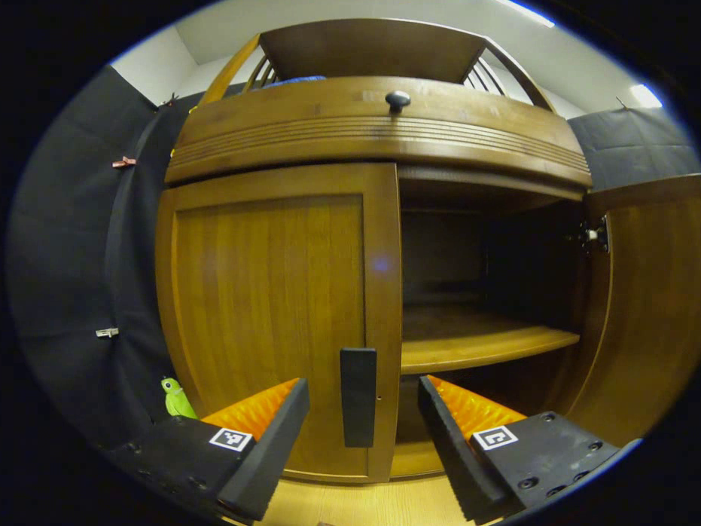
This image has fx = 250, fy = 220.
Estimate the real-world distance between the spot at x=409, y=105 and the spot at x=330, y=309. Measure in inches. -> 10.4 inches.
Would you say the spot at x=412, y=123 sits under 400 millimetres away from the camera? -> Yes.
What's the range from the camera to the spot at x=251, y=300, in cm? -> 22.0 centimetres.
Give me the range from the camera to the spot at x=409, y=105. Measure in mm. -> 209 millimetres.
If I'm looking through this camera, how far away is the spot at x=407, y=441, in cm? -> 34.4 centimetres.
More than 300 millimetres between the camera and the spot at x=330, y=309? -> No.
